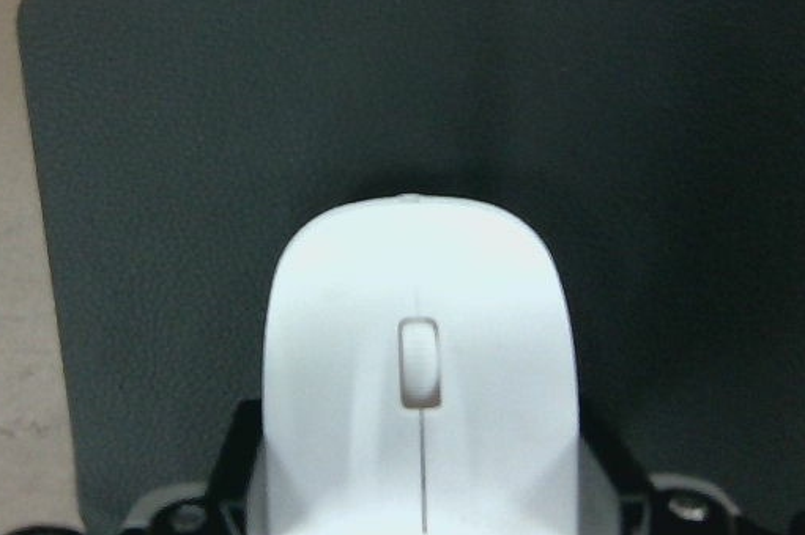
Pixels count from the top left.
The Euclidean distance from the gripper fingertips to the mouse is 29 mm.
